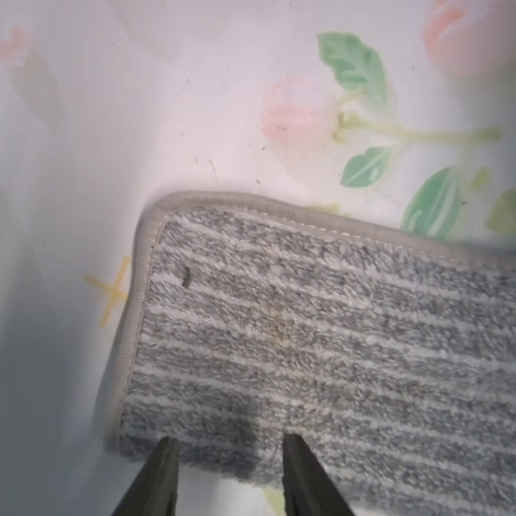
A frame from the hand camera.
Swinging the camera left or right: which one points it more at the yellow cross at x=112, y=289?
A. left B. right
A
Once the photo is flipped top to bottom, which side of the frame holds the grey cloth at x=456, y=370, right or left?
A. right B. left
A
